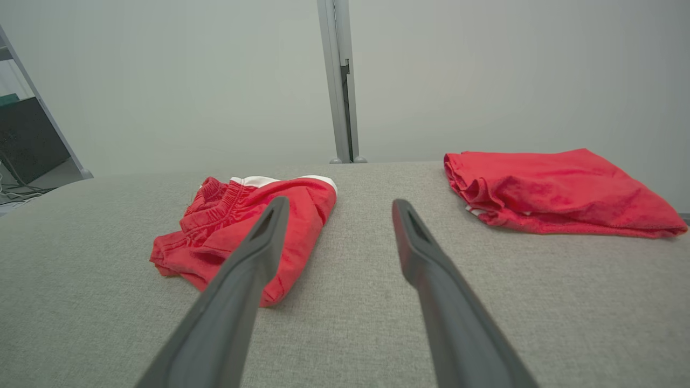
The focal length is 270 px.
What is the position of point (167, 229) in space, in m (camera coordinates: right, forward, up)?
(-0.216, 0.322, -0.048)

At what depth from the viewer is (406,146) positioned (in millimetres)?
716

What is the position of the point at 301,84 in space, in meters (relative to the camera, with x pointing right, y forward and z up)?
(-0.107, 0.668, 0.269)

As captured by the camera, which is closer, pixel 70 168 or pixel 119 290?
pixel 119 290

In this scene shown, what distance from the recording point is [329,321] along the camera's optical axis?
20.3 cm

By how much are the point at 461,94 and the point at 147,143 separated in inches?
37.00

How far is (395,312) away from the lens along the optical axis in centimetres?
20.4

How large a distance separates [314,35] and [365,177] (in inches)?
16.12

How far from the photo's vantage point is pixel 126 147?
856mm

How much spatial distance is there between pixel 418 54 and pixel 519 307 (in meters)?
0.567

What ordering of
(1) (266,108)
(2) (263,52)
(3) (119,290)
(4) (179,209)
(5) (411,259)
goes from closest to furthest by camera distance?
1. (5) (411,259)
2. (3) (119,290)
3. (4) (179,209)
4. (2) (263,52)
5. (1) (266,108)

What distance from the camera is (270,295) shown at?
0.188 m

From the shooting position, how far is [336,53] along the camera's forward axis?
2.043 feet

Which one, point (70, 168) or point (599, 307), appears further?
point (70, 168)

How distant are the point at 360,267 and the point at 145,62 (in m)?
0.829

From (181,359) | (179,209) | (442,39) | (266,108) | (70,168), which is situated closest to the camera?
(181,359)

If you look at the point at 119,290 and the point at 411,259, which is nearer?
the point at 411,259

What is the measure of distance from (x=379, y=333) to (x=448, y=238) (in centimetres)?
12.1

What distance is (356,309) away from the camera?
0.686 ft

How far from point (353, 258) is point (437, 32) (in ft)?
1.819

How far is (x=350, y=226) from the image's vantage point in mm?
293

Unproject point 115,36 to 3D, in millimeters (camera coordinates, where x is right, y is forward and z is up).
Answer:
(-608, 673, 409)

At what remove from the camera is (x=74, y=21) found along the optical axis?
2.182ft
